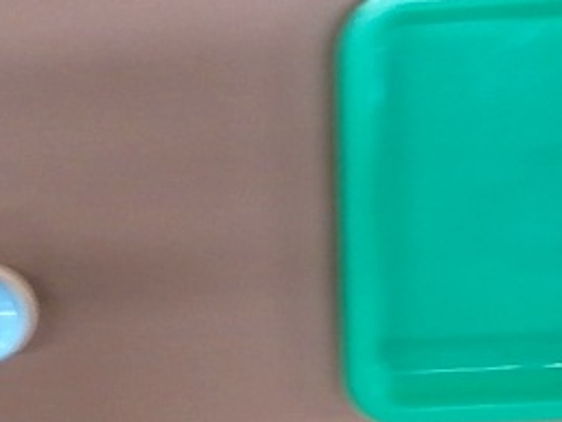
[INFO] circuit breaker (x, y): Not visible
[INFO] camera-to-point (486, 311) distance: 54.0 cm
[INFO] green tray pixel: (392, 230)
[INFO] point (141, 416) ↔ point (171, 151) distance: 18.1 cm
